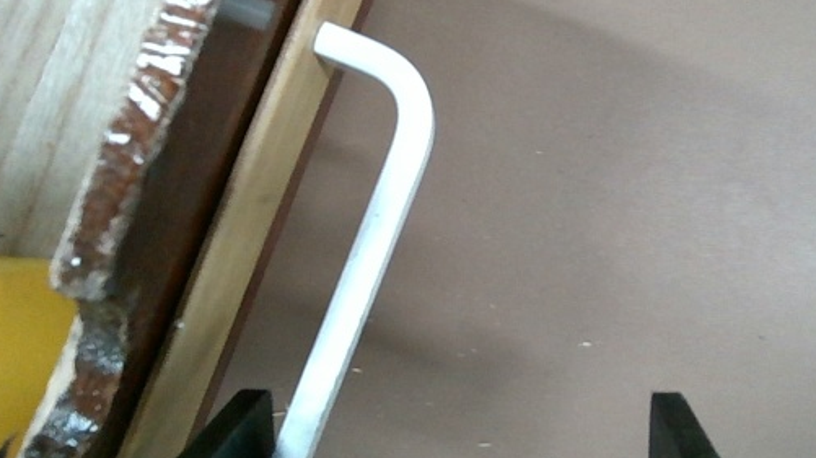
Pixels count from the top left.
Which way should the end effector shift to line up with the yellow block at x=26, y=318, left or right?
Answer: For the yellow block at x=26, y=318, it's left.
